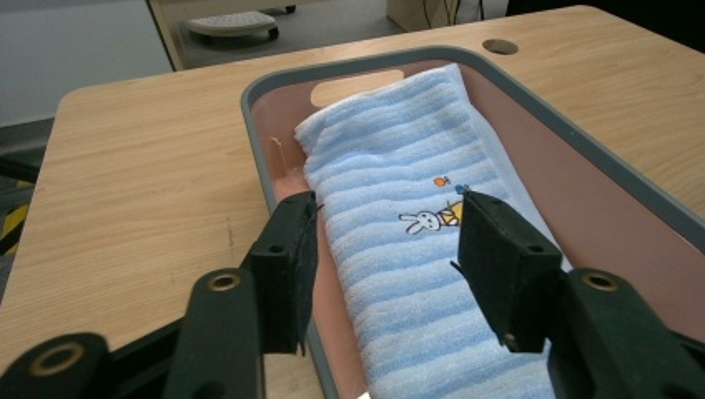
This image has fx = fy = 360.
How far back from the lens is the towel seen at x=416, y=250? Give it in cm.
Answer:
Close to 24.1 centimetres.
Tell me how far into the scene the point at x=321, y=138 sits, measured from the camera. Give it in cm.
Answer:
Its depth is about 29.1 centimetres.
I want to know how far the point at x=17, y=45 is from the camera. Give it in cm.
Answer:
106.5 centimetres.
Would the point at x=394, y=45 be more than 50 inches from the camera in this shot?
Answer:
No.
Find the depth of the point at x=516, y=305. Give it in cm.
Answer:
That's 7.4 centimetres.
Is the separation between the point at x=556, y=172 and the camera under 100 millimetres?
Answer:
No.
